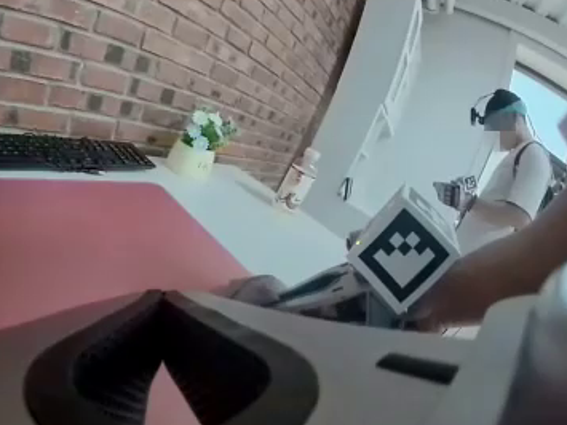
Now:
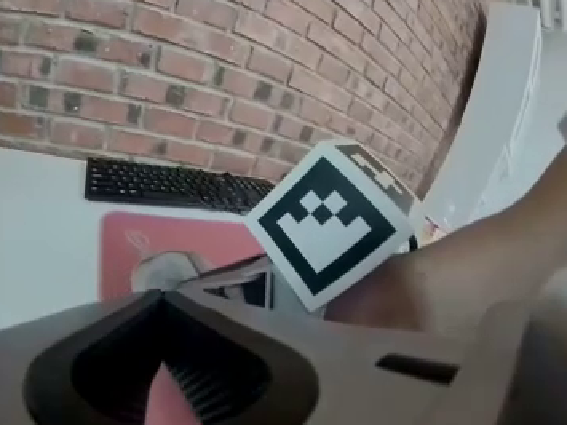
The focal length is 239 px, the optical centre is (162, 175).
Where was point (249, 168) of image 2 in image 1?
[112, 132]
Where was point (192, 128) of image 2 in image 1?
[43, 94]
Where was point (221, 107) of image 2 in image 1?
[70, 72]
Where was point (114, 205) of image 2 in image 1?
out of view
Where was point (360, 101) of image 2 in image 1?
[223, 64]
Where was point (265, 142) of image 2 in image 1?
[124, 106]
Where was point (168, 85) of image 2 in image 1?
[12, 51]
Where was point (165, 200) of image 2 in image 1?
[3, 163]
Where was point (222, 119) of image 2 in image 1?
[74, 83]
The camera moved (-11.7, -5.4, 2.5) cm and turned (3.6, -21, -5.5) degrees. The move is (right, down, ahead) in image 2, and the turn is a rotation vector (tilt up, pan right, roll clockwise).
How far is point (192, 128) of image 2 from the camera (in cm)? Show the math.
Same point in image 1: (43, 94)
Lens distortion: too large to triangulate
Depth ≈ 50.8 cm
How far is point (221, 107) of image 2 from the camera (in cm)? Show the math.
Same point in image 1: (70, 72)
Lens distortion: too large to triangulate
Depth ≈ 49.9 cm
